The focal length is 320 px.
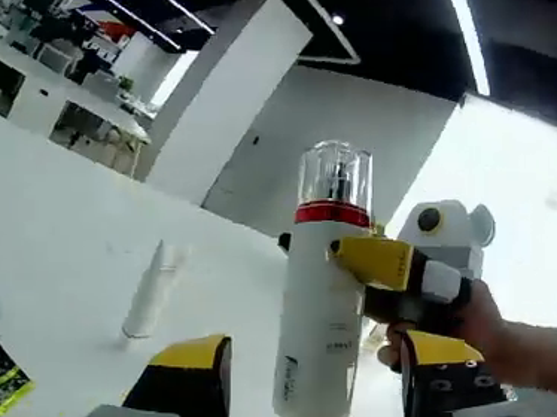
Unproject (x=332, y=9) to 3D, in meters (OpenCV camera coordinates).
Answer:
(0.501, -1.989, 2.662)

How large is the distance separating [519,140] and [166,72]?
18.147ft

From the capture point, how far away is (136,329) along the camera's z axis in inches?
13.97

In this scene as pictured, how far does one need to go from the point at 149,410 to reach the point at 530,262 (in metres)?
2.65

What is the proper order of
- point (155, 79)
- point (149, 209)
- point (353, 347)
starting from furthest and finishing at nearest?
point (155, 79), point (149, 209), point (353, 347)

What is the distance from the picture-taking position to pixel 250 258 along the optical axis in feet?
3.64

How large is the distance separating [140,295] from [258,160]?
3.40 m

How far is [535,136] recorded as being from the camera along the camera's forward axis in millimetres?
2001

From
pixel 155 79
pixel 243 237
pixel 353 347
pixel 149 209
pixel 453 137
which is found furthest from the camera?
pixel 155 79

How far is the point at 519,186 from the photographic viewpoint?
2.02 meters

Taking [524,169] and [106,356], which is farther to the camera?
[524,169]

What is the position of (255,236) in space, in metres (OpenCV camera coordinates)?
(-0.110, 0.131, 1.489)

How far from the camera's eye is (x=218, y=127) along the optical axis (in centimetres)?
285.0

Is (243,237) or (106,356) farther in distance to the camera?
(243,237)

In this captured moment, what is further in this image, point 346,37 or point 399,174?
point 346,37

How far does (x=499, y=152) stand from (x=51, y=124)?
354.0 centimetres

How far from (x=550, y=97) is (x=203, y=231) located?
9.582ft

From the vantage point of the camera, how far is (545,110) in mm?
2024

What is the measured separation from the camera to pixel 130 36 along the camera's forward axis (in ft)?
15.77

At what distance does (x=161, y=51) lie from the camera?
500.3cm

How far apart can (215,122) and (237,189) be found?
1081 mm

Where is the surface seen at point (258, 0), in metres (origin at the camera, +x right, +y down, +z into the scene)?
(-0.247, -2.000, 2.568)

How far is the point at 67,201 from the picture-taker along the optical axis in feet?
2.02
